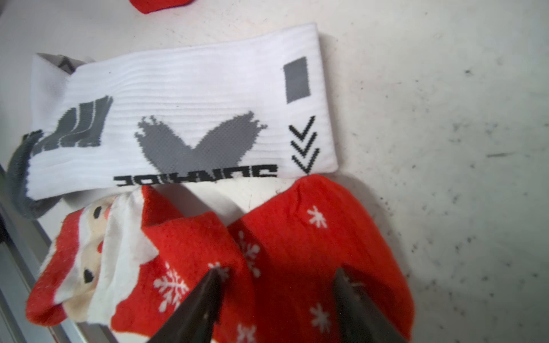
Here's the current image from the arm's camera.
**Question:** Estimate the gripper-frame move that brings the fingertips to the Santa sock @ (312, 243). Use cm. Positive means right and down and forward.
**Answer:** [1.6, -2.1, 0.2]

